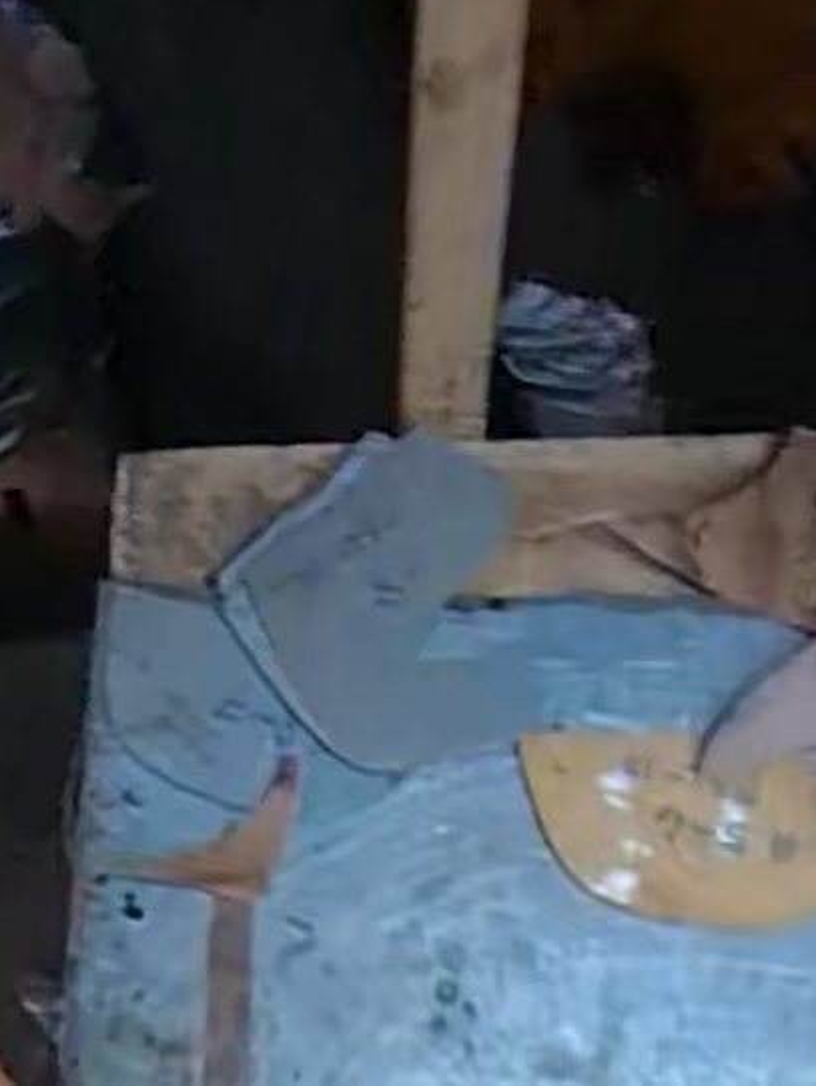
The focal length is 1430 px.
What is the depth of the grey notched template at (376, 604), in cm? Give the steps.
Edge pixels: (376, 435), (376, 772)
Actual size ≈ 13.5 cm
Size in pixels = 772 - 435 = 337 px
Distance from the camera = focal length × actual size / size in pixels = 1430 × 13.5 / 337 = 57.3 cm
